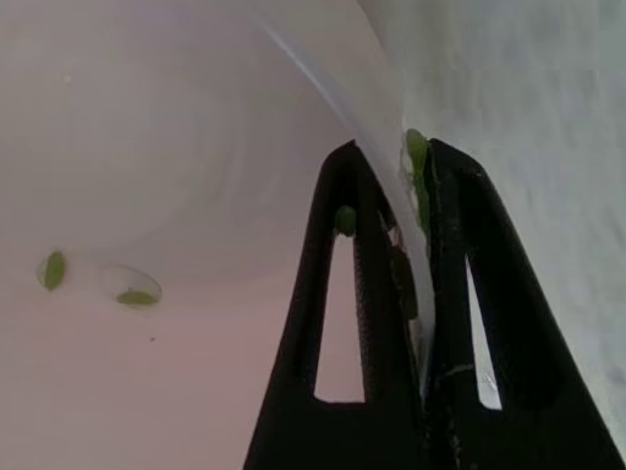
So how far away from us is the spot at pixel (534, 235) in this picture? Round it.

~16 cm.

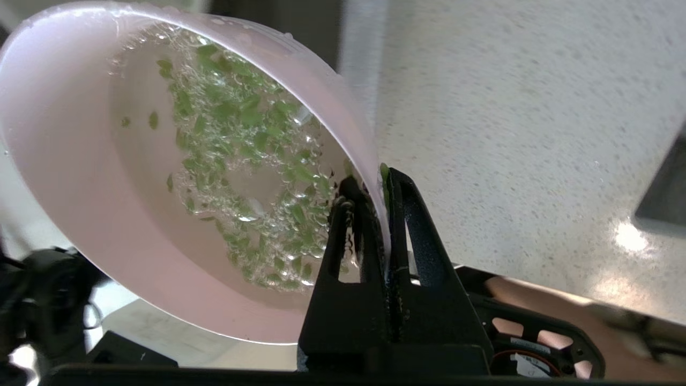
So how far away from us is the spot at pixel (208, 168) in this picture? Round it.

~15 cm.

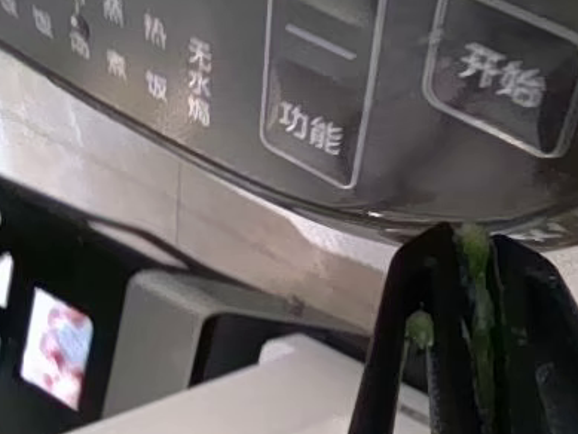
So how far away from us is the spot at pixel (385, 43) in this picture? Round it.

~14 cm.

